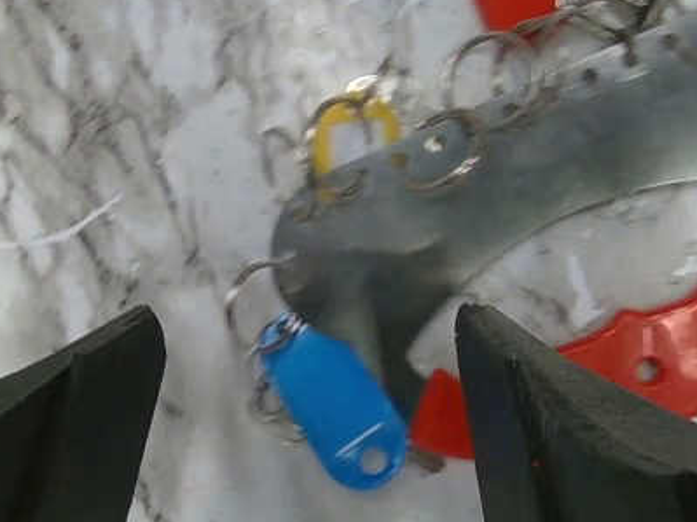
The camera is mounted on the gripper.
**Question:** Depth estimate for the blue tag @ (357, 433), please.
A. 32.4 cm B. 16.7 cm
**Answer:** B.

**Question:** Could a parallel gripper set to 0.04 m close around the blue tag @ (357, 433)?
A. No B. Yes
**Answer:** B.

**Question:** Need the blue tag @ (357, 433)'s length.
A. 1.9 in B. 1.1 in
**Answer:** A.

